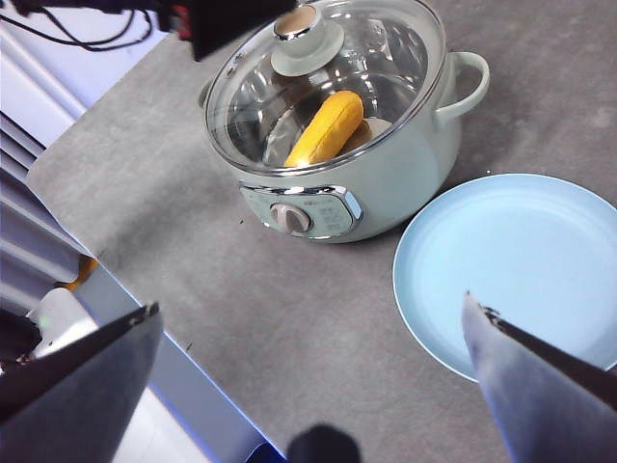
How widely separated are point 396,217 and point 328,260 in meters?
0.09

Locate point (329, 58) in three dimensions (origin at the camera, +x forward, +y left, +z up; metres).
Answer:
(0.379, -0.011, 0.150)

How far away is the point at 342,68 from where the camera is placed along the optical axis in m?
0.50

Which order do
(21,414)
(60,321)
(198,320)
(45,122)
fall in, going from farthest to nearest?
(45,122), (60,321), (198,320), (21,414)

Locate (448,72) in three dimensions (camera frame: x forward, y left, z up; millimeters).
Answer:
(376, -114, 135)

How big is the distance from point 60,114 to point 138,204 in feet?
3.15

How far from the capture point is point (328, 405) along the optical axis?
0.39 metres

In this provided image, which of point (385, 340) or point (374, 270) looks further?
point (374, 270)

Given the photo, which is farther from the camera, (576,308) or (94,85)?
(94,85)

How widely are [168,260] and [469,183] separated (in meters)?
0.37

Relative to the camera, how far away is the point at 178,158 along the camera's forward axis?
647 mm

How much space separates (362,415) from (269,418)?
88 millimetres

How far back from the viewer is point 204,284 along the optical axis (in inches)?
19.94

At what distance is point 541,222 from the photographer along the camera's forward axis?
403 millimetres

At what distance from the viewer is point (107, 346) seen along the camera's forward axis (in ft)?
0.32

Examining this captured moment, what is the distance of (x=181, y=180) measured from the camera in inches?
24.34

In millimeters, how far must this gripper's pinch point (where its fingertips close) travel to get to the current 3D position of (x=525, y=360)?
59

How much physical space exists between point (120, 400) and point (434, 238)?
0.36 m

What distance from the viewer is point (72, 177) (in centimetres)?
71.5

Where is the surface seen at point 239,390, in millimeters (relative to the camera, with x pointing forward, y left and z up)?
(423, 74, -156)

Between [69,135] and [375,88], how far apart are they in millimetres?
590

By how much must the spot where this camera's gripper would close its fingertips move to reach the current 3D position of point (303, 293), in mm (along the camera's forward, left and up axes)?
(323, 14, -41)

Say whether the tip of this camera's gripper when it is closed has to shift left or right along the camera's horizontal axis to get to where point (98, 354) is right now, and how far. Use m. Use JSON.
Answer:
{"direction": "left", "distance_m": 0.047}

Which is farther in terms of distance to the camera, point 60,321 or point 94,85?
point 94,85

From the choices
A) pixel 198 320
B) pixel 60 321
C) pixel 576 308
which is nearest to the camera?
pixel 576 308

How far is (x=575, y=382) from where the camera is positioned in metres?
0.09

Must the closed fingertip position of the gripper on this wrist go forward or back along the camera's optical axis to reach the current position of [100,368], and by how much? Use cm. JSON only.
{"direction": "back", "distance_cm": 3.7}
